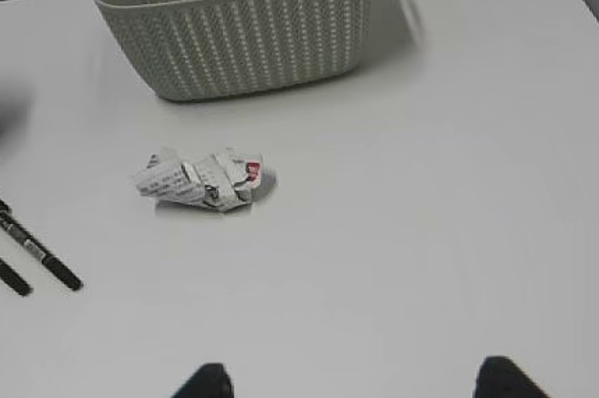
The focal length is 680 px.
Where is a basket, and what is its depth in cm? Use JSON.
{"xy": [233, 27], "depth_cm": 45.5}
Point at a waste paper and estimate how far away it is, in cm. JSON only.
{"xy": [202, 180], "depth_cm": 43.5}
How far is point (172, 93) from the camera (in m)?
0.502
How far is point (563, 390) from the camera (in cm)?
35.0
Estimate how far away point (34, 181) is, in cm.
47.5
